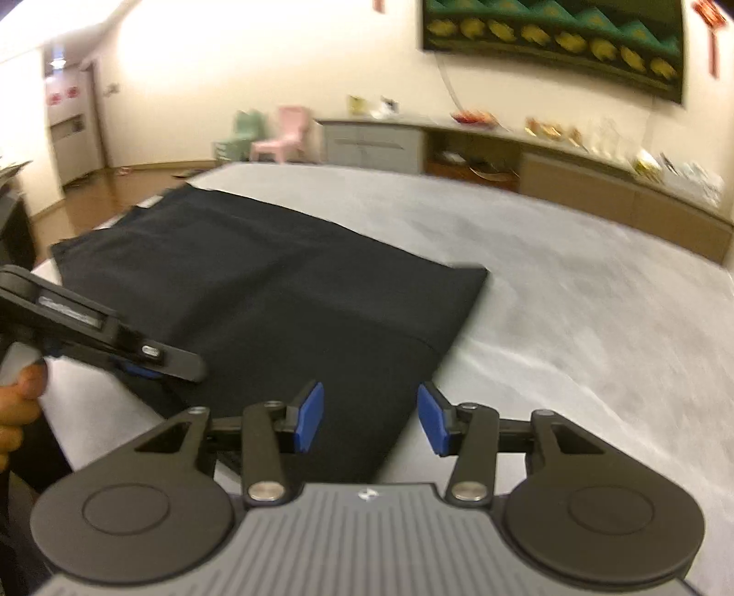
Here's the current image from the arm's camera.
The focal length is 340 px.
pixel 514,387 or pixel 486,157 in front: Pixel 514,387.
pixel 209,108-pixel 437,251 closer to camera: Pixel 437,251.
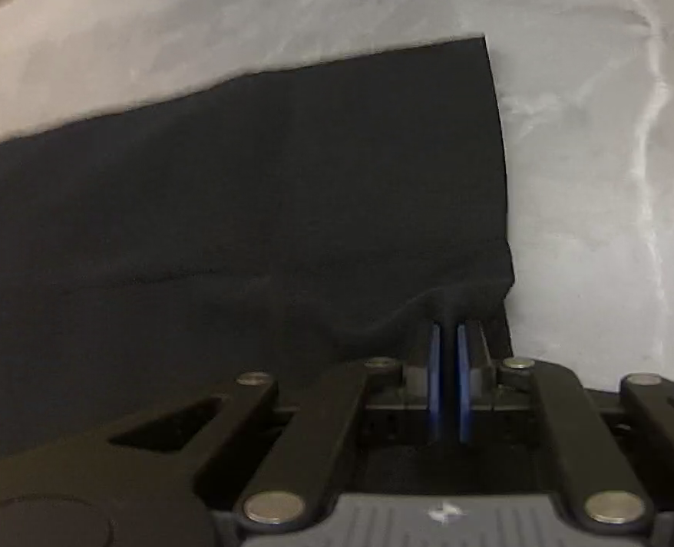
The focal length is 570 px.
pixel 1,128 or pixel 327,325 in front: Pixel 327,325.
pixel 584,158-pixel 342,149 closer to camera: Pixel 584,158.
